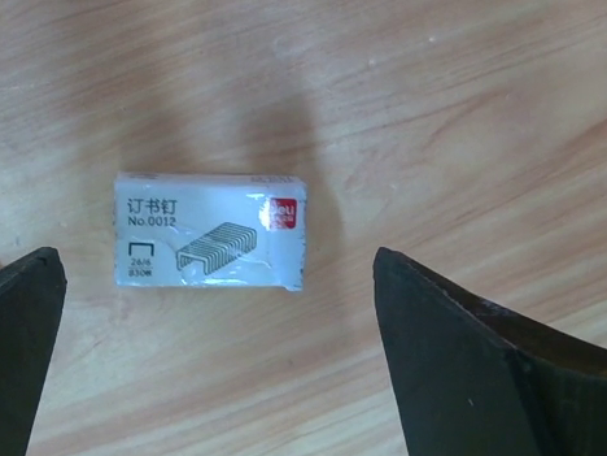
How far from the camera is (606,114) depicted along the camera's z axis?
18.8cm

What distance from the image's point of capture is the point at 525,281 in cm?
19.9

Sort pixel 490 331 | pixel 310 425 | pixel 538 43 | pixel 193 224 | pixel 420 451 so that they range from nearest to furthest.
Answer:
pixel 490 331 → pixel 420 451 → pixel 193 224 → pixel 538 43 → pixel 310 425

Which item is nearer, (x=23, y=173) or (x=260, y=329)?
(x=23, y=173)

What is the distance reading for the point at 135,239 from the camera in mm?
149

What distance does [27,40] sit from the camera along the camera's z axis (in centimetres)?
14.5

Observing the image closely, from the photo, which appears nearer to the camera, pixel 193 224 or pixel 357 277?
pixel 193 224

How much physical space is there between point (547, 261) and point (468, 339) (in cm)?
11.4

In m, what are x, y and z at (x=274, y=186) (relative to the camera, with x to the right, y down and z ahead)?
(-0.008, -0.012, 0.155)

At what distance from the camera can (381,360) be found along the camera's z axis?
198mm

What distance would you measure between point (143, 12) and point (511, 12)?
4.26 inches

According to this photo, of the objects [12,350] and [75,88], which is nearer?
[12,350]

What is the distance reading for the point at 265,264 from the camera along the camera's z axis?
0.158 meters

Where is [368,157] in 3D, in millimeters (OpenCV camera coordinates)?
(20, -22, 176)

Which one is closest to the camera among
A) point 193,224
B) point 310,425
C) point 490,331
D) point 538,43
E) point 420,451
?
point 490,331

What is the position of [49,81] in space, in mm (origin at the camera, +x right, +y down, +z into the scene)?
(-73, -42, 149)

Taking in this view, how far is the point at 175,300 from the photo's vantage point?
17.6 centimetres

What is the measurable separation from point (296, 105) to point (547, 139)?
0.081m

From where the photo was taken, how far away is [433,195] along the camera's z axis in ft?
0.602

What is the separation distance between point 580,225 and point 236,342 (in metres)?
0.119

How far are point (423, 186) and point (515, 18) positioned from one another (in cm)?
5.6

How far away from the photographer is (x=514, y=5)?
17.1cm
